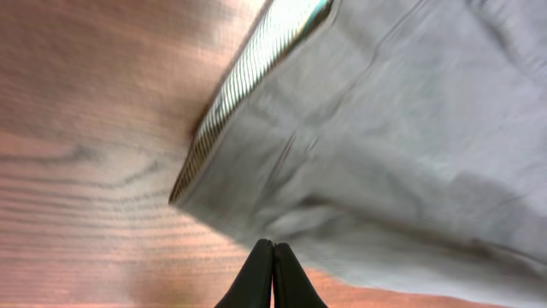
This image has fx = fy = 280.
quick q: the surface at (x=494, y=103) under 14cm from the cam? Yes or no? no
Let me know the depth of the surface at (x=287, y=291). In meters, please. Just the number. 0.061
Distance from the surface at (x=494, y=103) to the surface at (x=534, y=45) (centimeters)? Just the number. 4.3
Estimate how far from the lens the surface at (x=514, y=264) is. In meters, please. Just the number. 0.300
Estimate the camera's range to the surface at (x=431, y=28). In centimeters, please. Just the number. 16.7
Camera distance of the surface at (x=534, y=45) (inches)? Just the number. 7.4
